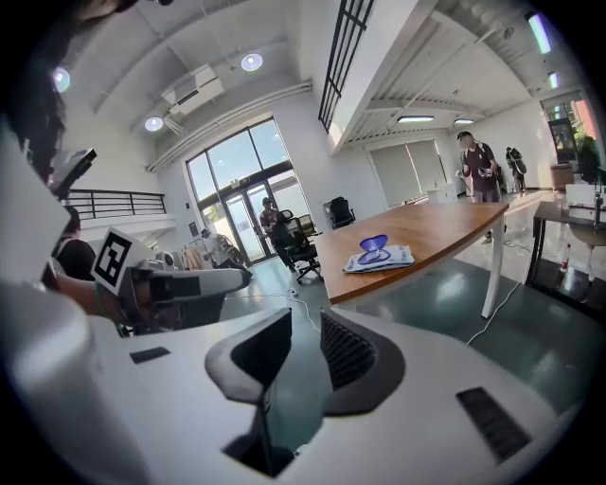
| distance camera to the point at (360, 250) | 0.63 meters |
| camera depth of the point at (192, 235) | 4.43 meters |
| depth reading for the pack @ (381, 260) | 0.42 meters |
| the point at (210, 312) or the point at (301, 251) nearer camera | the point at (210, 312) |
